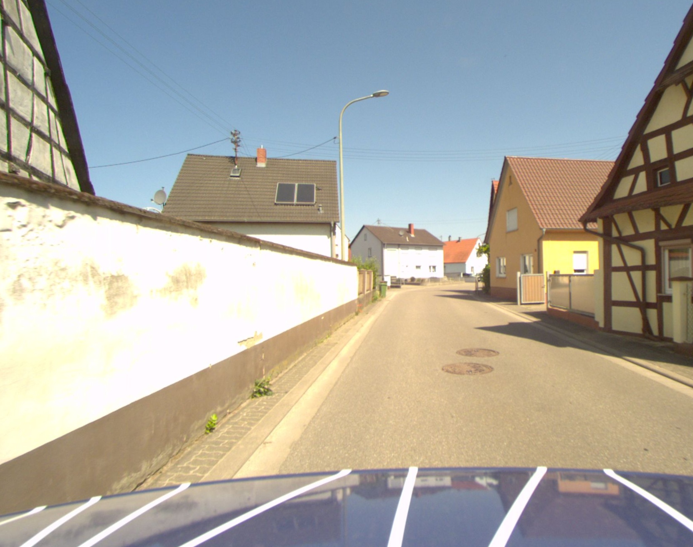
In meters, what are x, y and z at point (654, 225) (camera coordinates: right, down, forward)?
(6.52, -1.01, 6.97)

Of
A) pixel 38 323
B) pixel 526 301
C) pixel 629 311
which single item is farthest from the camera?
pixel 526 301

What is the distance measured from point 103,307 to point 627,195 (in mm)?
9544

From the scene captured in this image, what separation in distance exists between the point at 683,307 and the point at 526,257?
524 inches

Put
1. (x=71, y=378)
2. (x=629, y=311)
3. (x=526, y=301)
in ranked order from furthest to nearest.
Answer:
(x=526, y=301) > (x=629, y=311) > (x=71, y=378)

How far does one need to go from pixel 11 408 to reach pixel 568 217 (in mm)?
19725

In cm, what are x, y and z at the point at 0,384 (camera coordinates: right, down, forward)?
(-156, 52, 209)

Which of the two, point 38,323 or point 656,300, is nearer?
point 38,323

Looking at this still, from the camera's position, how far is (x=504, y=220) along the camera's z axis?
69.6 feet

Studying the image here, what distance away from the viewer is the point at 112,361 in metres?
2.77

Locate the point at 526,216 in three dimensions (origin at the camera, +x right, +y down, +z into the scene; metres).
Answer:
(9.49, -2.98, 18.45)

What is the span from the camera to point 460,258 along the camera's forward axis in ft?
236

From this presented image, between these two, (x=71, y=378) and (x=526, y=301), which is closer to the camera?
(x=71, y=378)

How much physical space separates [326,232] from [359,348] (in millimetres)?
14553

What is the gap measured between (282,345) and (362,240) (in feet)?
187

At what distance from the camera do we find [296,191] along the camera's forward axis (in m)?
24.0

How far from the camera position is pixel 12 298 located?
2155 mm

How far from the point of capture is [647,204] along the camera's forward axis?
23.3 feet

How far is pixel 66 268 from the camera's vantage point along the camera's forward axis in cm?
245

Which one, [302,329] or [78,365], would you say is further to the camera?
[302,329]

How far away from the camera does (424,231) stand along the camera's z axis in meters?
66.3

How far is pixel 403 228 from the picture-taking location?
62245 mm

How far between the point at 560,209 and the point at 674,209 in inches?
484
